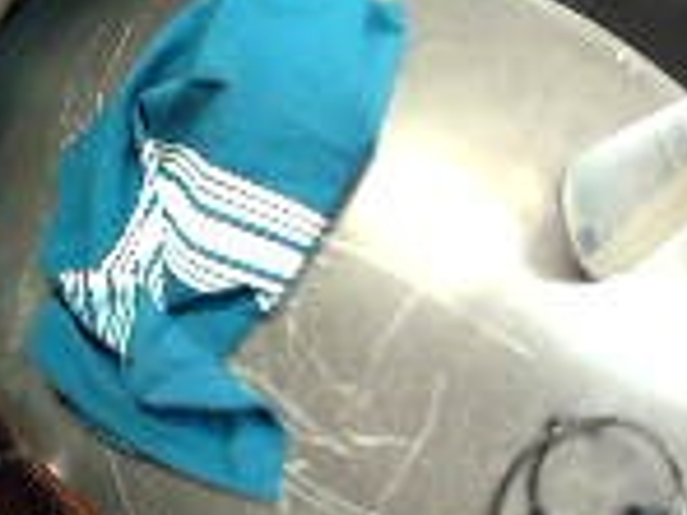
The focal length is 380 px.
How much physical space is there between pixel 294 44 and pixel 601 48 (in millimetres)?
304

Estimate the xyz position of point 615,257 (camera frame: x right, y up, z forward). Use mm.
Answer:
(179, 5, 210)

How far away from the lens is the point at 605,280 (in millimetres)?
236

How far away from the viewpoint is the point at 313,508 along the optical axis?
0.225m

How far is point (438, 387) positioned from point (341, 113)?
19.3 centimetres

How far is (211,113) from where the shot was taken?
0.244m

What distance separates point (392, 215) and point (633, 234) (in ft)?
0.536

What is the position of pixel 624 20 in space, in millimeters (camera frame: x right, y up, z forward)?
(256, 270, 276)

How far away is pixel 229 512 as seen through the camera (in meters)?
0.231

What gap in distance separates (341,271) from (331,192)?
0.053 metres

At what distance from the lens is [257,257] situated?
0.783 ft

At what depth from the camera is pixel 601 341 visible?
0.228 m

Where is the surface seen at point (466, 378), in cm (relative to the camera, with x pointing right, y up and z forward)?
(7.9, -8.0, 23.4)

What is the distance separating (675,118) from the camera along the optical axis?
138 mm

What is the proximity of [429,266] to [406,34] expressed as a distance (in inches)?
8.43

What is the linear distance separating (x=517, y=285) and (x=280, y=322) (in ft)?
0.546

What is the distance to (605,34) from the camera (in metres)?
0.303

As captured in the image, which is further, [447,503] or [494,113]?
[494,113]

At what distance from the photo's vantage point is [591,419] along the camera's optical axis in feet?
0.686
